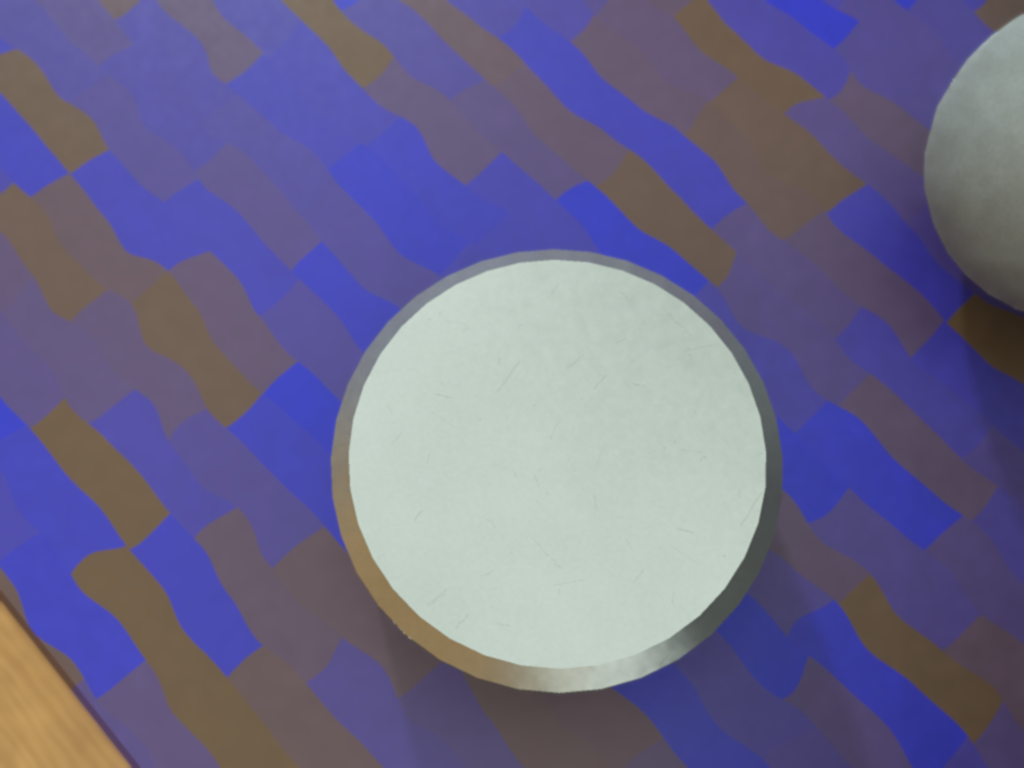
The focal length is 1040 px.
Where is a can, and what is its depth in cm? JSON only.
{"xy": [556, 471], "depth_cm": 19.1}
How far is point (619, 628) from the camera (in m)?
0.183
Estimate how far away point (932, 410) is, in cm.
23.0
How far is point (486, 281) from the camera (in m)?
0.202
